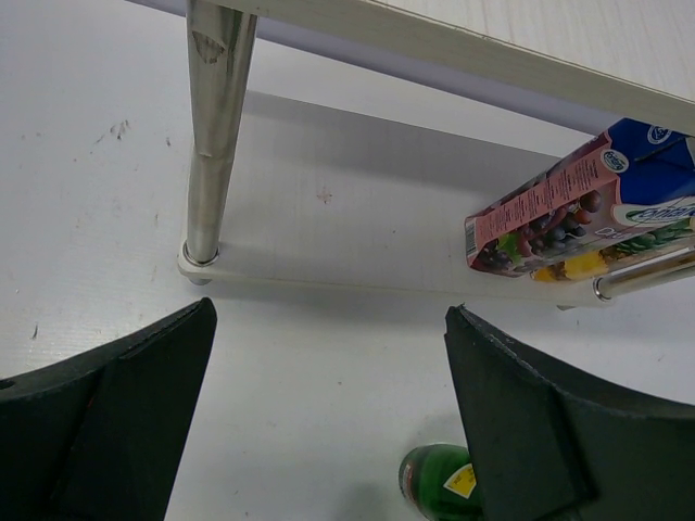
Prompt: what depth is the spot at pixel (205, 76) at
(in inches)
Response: About 6.3 in

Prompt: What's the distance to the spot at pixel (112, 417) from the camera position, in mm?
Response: About 86 mm

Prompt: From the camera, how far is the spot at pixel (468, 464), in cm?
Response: About 34.5 cm

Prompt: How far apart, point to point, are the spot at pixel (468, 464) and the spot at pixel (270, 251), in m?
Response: About 0.246 m

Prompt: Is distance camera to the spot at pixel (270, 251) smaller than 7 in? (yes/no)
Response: No

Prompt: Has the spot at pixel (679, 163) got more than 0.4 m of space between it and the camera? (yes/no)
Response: No

